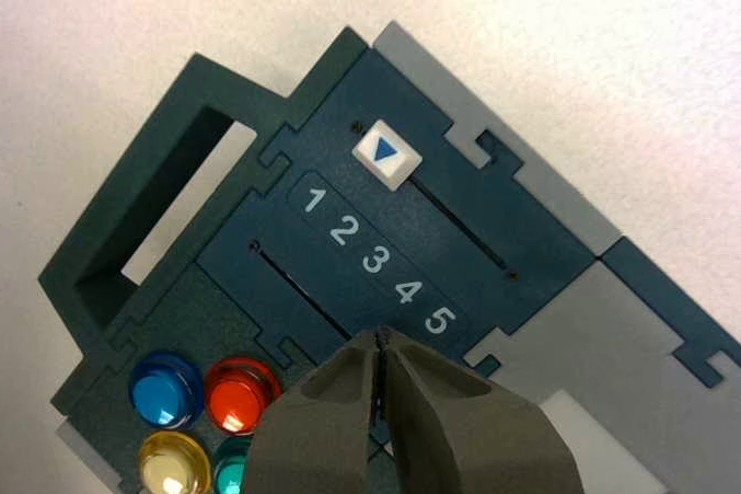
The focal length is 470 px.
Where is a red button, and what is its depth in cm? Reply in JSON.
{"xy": [241, 382], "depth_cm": 17.1}
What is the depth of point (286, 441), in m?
0.07
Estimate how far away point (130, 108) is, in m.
0.27
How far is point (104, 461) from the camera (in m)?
0.20
